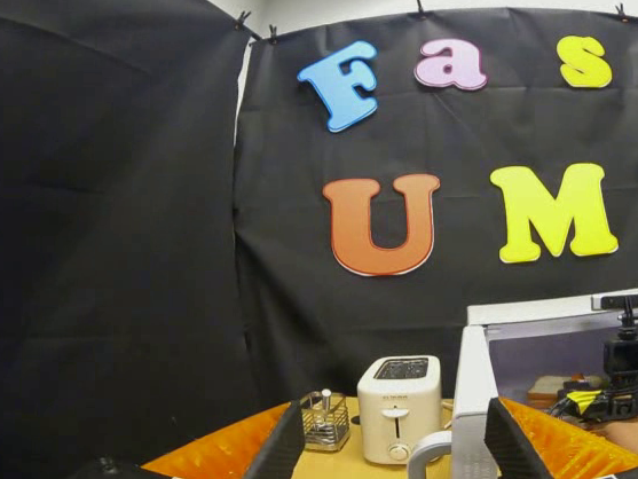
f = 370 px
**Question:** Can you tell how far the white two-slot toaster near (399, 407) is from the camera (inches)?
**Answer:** 16.9 in.

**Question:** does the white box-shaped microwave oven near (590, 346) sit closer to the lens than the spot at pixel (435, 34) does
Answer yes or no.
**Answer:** Yes.

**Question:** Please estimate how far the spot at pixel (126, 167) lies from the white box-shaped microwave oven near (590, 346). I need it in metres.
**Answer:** 0.962 m.

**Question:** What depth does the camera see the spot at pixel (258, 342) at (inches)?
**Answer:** 37.1 in.

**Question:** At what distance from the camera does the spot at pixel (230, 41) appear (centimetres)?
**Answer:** 102.2 cm.

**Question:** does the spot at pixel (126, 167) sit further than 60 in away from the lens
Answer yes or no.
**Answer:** No.

